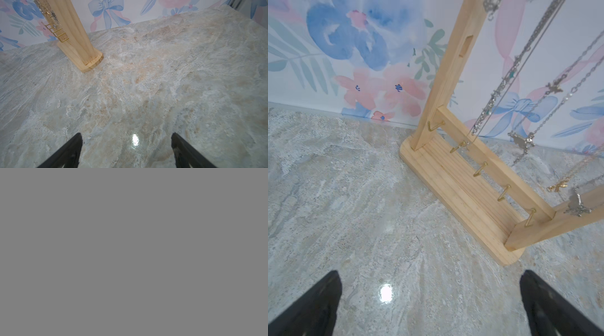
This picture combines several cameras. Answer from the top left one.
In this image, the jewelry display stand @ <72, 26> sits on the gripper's left.
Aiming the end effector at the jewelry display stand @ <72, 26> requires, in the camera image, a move up.
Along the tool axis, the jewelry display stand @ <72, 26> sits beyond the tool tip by 7.8 inches.
